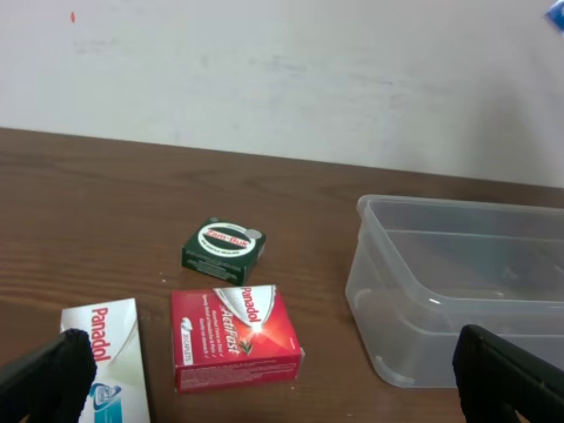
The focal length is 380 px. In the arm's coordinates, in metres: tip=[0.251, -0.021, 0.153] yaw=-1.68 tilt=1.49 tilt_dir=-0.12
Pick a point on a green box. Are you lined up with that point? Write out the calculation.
Green box: at (223, 248)
Going straight down, the gripper lands: below the image
Offset right in the image ≈ -0.017 m
Offset up in the image ≈ 0.228 m
Image right, in the arm's axes = (cos(yaw), sin(yaw)) = (cos(-1.68), sin(-1.68)) = (-0.109, -0.994)
Image up, in the arm's axes = (-sin(yaw), cos(yaw)) = (0.994, -0.109)
Move = offset right · image right + offset up · image up = -0.017 · (-0.109, -0.994) + 0.228 · (0.994, -0.109) = (0.228, -0.008) m
Target = tip + move = (0.251, -0.021) + (0.228, -0.008) = (0.479, -0.029) m
Length of the move = √(0.228² + (-0.008)²) = 0.228 m
Lined up (within 0.02 m)? 0.228 ≥ 0.02, so no
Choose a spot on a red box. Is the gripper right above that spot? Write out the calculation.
Red box: at (236, 348)
Going straight down, the gripper lands: below the image
Offset right in the image ≈ 0.004 m
Offset up in the image ≈ 0.112 m
Image right, in the arm's axes = (cos(yaw), sin(yaw)) = (cos(-1.68), sin(-1.68)) = (-0.109, -0.994)
Image up, in the arm's axes = (-sin(yaw), cos(yaw)) = (0.994, -0.109)
Move = offset right · image right + offset up · image up = 0.004 · (-0.109, -0.994) + 0.112 · (0.994, -0.109) = (0.111, -0.016) m
Target = tip + move = (0.251, -0.021) + (0.111, -0.016) = (0.362, -0.037) m
Length of the move = √(0.111² + (-0.016)²) = 0.112 m
Lined up (within 0.02 m)? 0.112 ≥ 0.02, so no
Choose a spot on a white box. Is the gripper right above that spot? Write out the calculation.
White box: at (106, 319)
Going straight down, the gripper lands: below the image
Offset right in the image ≈ -0.089 m
Offset up in the image ≈ 0.127 m
Image right, in the arm's axes = (cos(yaw), sin(yaw)) = (cos(-1.68), sin(-1.68)) = (-0.109, -0.994)
Image up, in the arm's axes = (-sin(yaw), cos(yaw)) = (0.994, -0.109)
Move = offset right · image right + offset up · image up = -0.089 · (-0.109, -0.994) + 0.127 · (0.994, -0.109) = (0.136, 0.075) m
Target = tip + move = (0.251, -0.021) + (0.136, 0.075) = (0.387, 0.054) m
Length of the move = √(0.136² + 0.075²) = 0.155 m
Lined up (within 0.02 m)? 0.155 ≥ 0.02, so no
